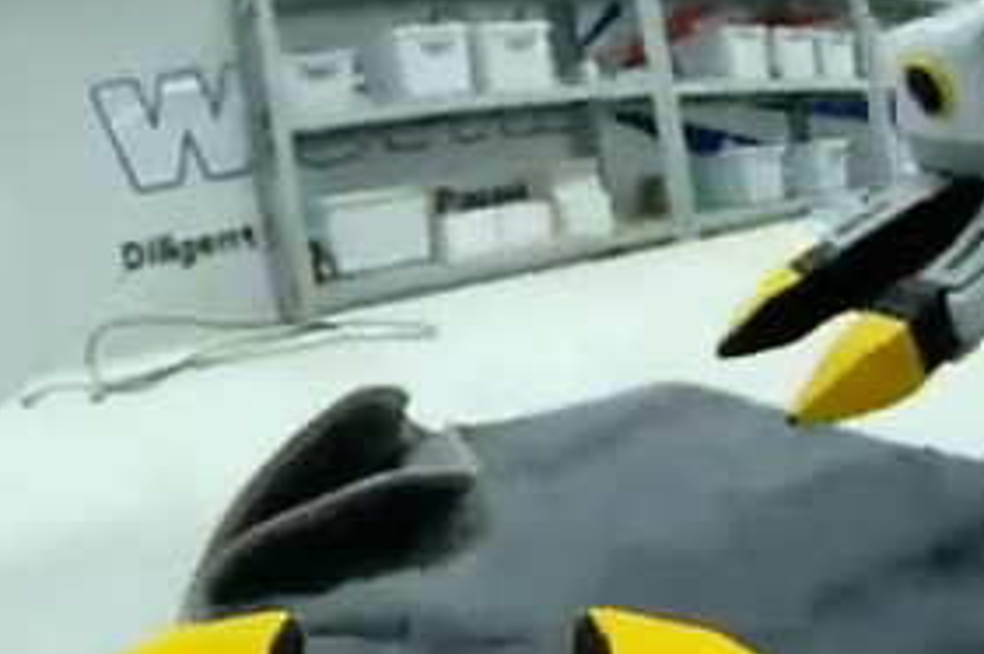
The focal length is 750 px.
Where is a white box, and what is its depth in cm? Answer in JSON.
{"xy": [414, 61], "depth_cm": 237.8}
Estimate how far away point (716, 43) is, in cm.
299.2
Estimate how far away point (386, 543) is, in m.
0.304
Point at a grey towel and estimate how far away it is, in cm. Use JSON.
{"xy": [929, 596], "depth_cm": 19.0}
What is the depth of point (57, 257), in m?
2.592
